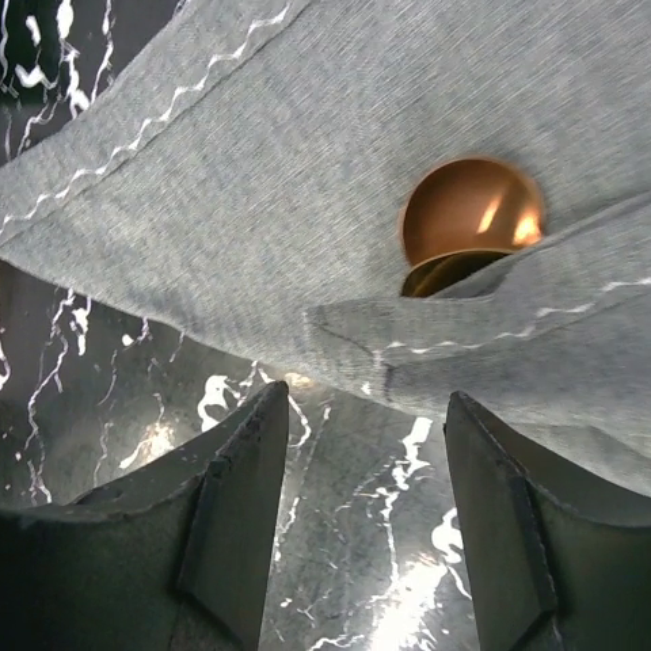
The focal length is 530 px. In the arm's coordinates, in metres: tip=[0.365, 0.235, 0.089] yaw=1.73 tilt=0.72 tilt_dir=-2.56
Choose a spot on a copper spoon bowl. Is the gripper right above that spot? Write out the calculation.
Copper spoon bowl: at (475, 204)
Where the gripper would land: (392, 370)
Gap right in the picture ≈ 0.021 m
Gap up in the picture ≈ 0.053 m
Picture right, in the arm's axes = (cos(yaw), sin(yaw)) = (cos(1.73), sin(1.73)) = (-0.159, 0.987)
Picture up, in the arm's axes = (-sin(yaw), cos(yaw)) = (-0.987, -0.159)
Move = gap right × picture right + gap up × picture up = 0.021 × (-0.159, 0.987) + 0.053 × (-0.987, -0.159) = (-0.056, 0.012) m
Goal = tip + move = (0.365, 0.235) + (-0.056, 0.012) = (0.309, 0.247) m
Length of the move = √((-0.056)² + 0.012²) = 0.057 m
Lined up (within 0.02 m)? 0.057 ≥ 0.02, so no
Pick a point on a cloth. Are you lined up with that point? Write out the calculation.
Cloth: at (221, 200)
Where the gripper would land: (392, 370)
Gap right in the picture ≈ -0.091 m
Gap up in the picture ≈ 0.057 m
Picture right, in the arm's axes = (cos(yaw), sin(yaw)) = (cos(1.73), sin(1.73)) = (-0.159, 0.987)
Picture up, in the arm's axes = (-sin(yaw), cos(yaw)) = (-0.987, -0.159)
Move = gap right × picture right + gap up × picture up = -0.091 × (-0.159, 0.987) + 0.057 × (-0.987, -0.159) = (-0.042, -0.099) m
Goal = tip + move = (0.365, 0.235) + (-0.042, -0.099) = (0.323, 0.136) m
Length of the move = √((-0.042)² + (-0.099)²) = 0.108 m
Lined up (within 0.02 m)? 0.108 ≥ 0.02, so no
